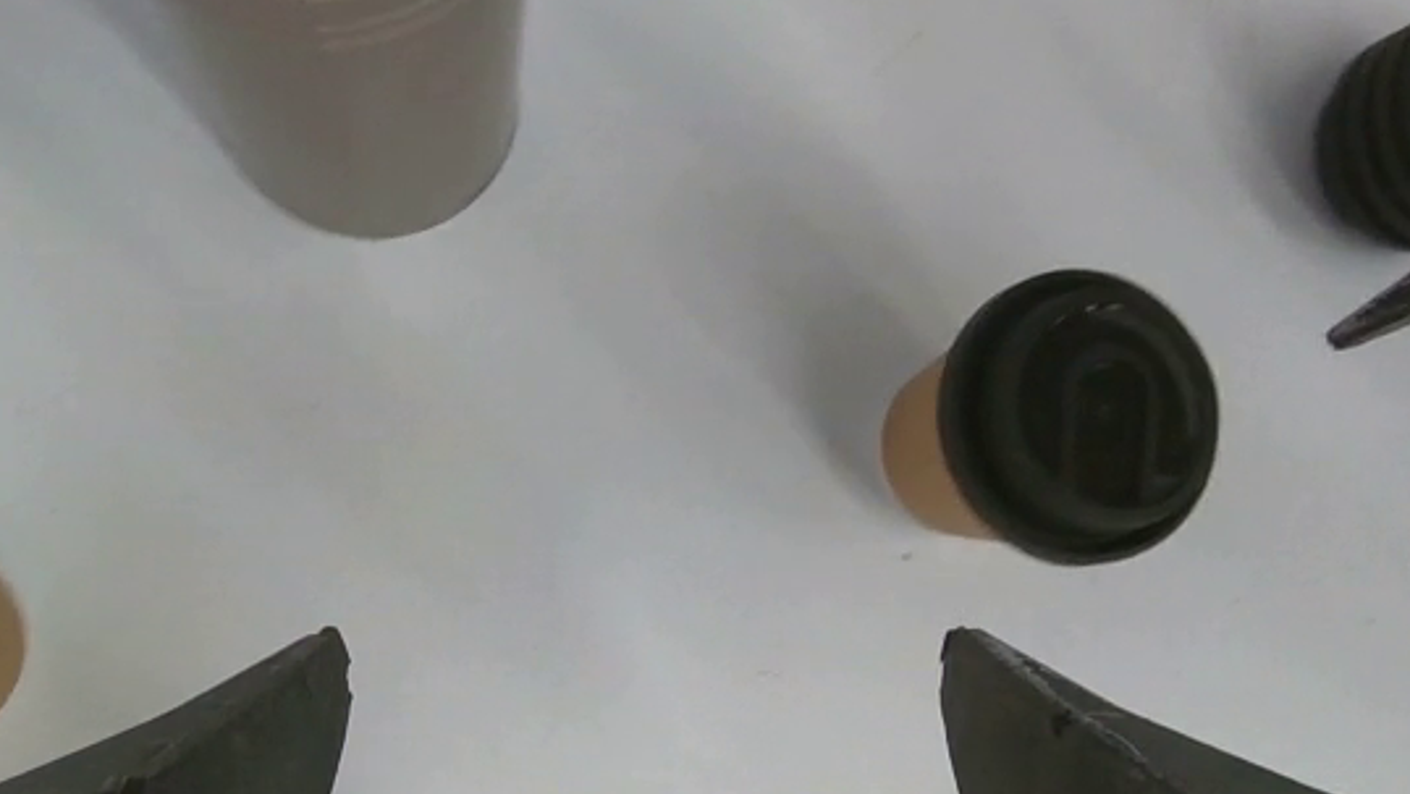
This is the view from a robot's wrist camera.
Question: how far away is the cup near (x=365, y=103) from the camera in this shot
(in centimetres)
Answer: 26.0 centimetres

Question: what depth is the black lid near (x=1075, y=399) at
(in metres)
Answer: 0.292 metres

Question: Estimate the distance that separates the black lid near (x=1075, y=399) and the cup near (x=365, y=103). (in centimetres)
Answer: 21.0 centimetres

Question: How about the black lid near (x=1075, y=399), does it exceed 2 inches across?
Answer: yes

